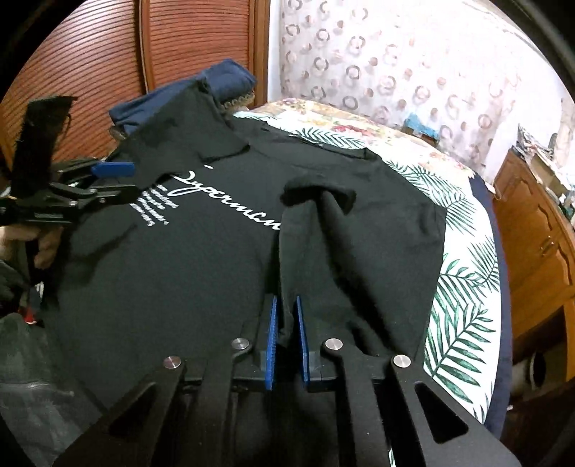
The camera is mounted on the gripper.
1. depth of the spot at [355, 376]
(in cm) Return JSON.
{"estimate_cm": 5.9}
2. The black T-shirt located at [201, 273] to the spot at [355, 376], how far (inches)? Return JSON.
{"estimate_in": 5.6}
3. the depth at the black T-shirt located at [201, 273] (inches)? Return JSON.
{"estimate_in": 6.6}
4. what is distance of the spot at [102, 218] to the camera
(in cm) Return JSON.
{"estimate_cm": 19.5}
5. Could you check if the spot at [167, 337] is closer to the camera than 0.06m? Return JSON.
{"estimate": false}
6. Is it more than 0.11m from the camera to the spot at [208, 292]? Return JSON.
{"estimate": true}
